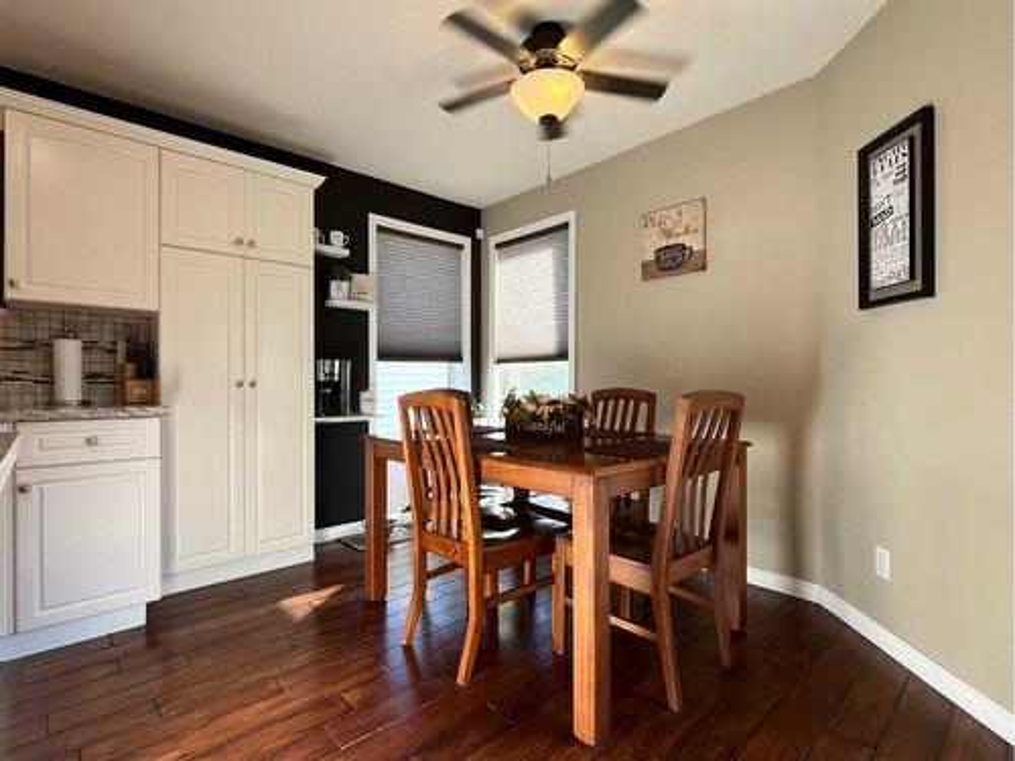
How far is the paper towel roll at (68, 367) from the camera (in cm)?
254.3
